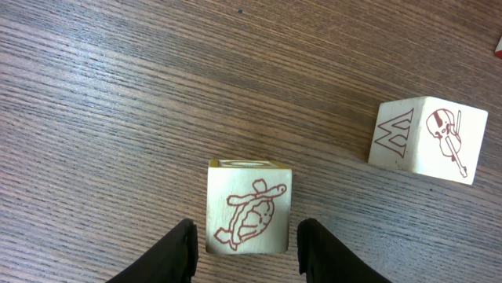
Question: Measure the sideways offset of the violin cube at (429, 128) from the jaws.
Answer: right 7.0 centimeters

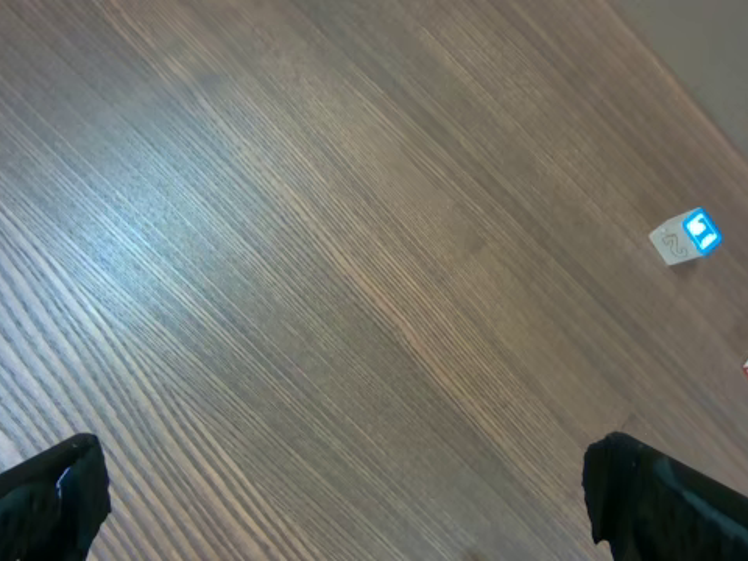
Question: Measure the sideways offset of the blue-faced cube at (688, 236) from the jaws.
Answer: right 25.3 centimeters

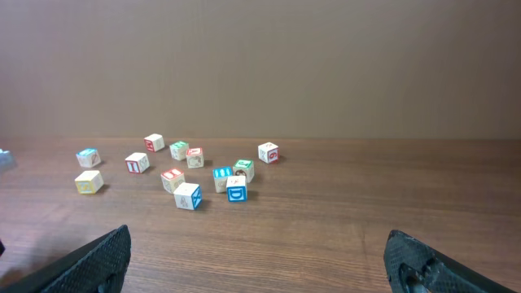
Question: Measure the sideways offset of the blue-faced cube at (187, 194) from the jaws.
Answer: left 10.7 centimeters

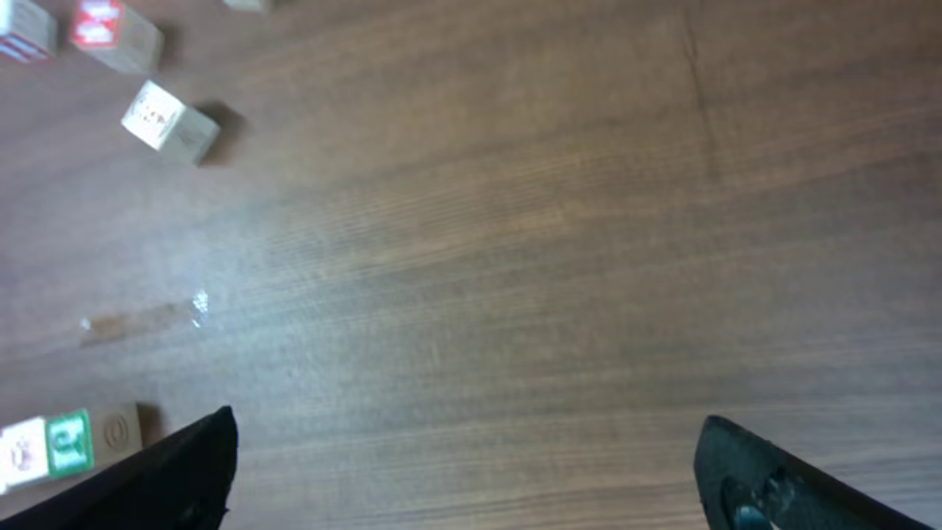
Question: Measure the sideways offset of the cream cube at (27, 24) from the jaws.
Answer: left 29.9 centimeters

